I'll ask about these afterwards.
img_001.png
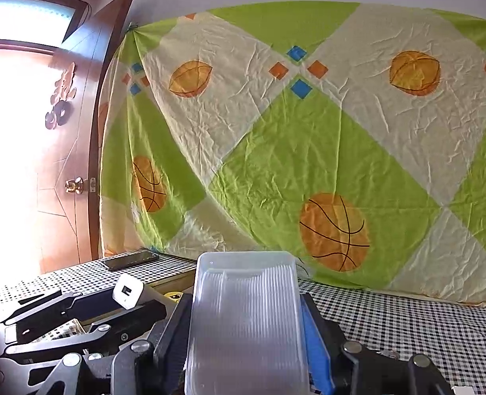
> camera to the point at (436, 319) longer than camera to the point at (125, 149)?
No.
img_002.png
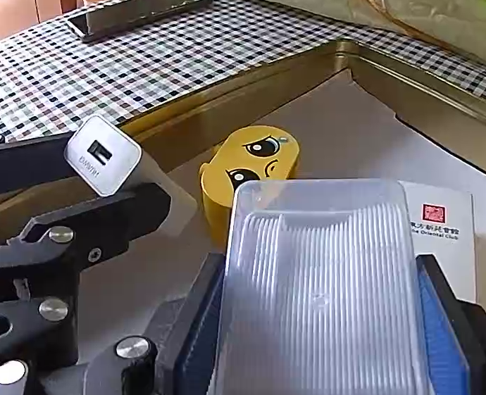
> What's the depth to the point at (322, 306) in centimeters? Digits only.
10.9
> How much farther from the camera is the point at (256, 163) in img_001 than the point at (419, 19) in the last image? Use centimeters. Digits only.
16.7
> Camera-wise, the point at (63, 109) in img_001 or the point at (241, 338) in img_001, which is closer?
point at (241, 338) in img_001
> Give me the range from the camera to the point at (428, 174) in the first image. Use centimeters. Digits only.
38.8
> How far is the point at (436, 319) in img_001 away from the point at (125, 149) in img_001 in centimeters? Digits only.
93.5
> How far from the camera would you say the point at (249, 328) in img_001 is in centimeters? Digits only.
9.4
